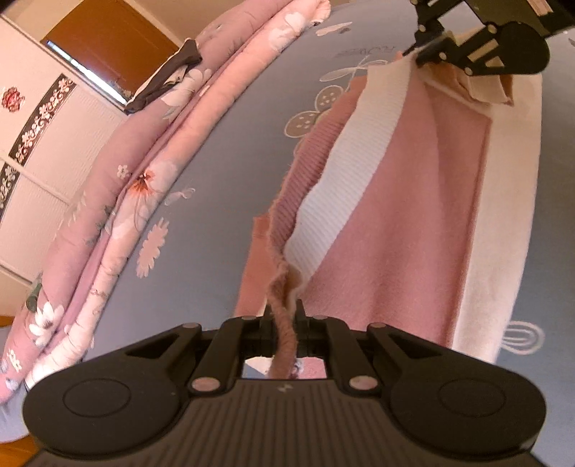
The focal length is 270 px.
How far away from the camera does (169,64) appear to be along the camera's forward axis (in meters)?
0.530

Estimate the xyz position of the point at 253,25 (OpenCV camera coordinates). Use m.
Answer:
(-0.089, -0.628, 0.594)

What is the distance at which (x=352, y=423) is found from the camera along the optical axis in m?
0.044

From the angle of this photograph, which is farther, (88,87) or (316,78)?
(88,87)

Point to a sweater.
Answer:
(406, 230)

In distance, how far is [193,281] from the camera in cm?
37.9

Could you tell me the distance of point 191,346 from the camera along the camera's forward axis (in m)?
0.078

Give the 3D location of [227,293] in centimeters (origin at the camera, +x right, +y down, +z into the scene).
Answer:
(-7.0, 6.9, 32.2)

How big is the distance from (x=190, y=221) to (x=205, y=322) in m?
0.208

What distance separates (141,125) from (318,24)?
55.8 centimetres

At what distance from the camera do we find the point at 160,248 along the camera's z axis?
499 mm

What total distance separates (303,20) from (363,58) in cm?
44.9

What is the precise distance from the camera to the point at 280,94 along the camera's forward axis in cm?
47.3

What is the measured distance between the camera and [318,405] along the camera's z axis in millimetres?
51

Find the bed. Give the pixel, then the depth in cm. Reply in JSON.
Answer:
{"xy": [223, 201], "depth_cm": 42.0}

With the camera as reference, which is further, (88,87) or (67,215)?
(88,87)

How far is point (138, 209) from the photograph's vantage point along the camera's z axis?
1.974 feet

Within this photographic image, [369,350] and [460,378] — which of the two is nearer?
[460,378]

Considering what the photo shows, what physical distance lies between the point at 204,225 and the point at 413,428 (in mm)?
422
